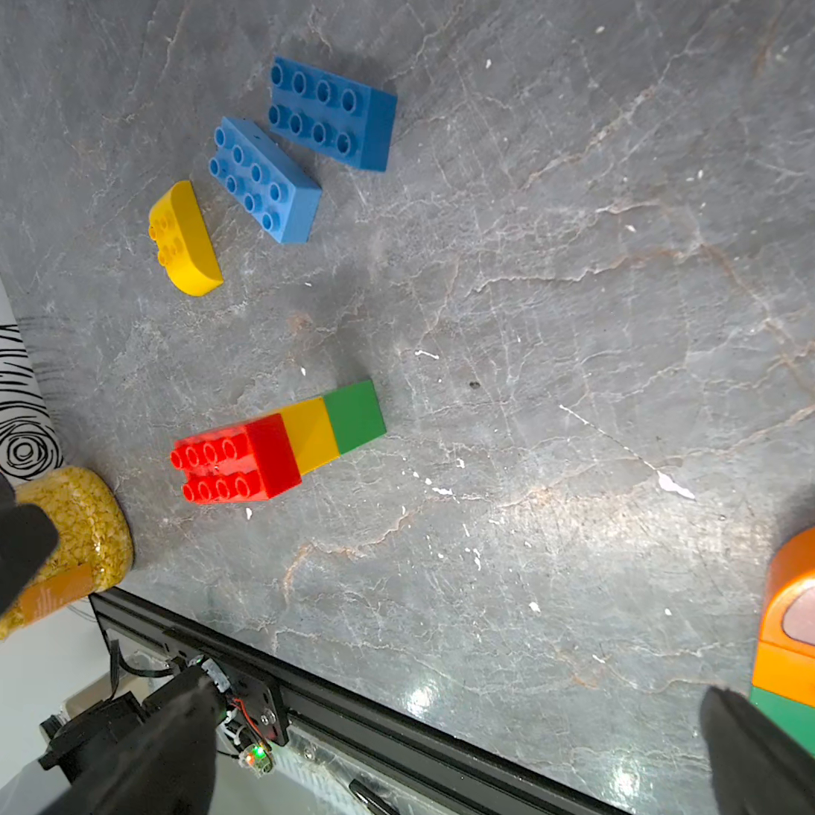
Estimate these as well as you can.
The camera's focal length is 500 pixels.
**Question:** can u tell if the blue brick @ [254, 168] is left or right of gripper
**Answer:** Confirmed: left.

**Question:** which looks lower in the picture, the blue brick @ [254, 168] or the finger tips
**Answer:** The finger tips are lower in the picture.

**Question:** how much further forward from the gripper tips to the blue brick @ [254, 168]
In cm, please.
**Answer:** Around 23.5 cm forward.

